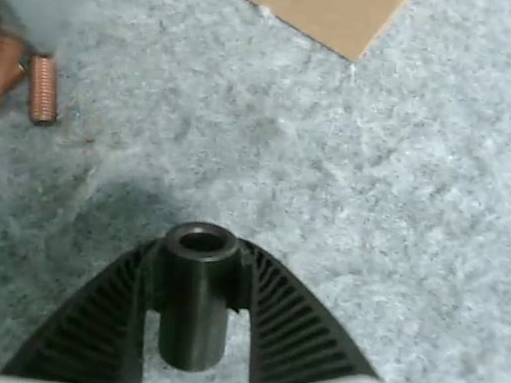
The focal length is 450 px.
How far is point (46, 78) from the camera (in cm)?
17.4
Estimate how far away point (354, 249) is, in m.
0.172
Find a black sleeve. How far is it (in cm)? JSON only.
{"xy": [195, 315], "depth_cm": 11.1}
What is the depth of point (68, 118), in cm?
17.5
